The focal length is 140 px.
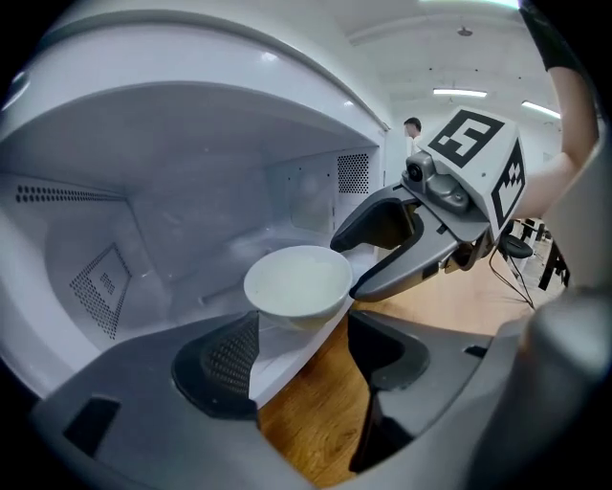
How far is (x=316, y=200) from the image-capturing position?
25.3 centimetres

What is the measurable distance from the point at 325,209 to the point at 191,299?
0.257 meters

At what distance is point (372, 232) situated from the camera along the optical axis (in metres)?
0.163

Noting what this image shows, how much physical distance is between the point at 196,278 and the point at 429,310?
39.2 cm

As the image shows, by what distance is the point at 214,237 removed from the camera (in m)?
0.289

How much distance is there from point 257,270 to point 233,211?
0.798 feet

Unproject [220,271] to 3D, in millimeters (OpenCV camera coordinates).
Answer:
(-149, 49, 232)

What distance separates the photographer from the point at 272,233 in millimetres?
372

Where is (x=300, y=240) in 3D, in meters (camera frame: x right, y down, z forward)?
(-0.008, -0.007, 0.313)

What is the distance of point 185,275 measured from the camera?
0.220m

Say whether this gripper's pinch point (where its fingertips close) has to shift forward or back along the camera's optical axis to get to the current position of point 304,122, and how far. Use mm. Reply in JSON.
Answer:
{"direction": "back", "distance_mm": 30}

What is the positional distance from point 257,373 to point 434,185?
0.224m

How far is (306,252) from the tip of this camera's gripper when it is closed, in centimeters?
5.5

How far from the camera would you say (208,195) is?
0.255 meters

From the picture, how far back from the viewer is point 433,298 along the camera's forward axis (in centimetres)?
19.2

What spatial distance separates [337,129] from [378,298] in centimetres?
14.3

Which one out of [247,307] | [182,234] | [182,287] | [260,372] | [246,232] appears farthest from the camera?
[246,232]

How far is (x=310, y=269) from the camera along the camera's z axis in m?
0.128

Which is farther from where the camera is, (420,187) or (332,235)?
(332,235)

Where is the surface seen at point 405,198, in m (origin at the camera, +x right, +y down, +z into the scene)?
(0.103, -0.046, 0.125)

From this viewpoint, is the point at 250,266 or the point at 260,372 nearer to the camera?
the point at 260,372

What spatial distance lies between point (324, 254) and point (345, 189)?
0.127m

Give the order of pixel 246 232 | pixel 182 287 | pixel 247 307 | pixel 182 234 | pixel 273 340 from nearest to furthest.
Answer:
pixel 273 340 < pixel 247 307 < pixel 182 287 < pixel 182 234 < pixel 246 232

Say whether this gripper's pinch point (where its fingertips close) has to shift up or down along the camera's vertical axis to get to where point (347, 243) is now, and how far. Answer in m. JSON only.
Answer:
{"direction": "up", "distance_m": 0.054}

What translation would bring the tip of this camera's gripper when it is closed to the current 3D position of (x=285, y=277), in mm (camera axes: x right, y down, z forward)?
(-24, -25, 9)

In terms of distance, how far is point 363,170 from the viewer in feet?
0.595

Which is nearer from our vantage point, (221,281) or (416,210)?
(416,210)
